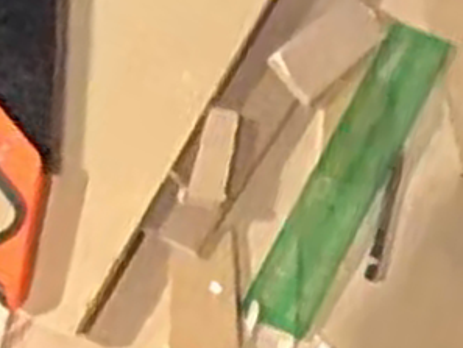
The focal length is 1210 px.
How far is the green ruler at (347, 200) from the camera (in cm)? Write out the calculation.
Opposite edges: (429, 32), (271, 329)
Actual size ≈ 22.3 cm
Size in the image = √((429 − 271)² + (329 − 32)²) = 336 px
Distance = focal length × actual size / size in the image = 1210 × 22.3 / 336 = 80.3 cm
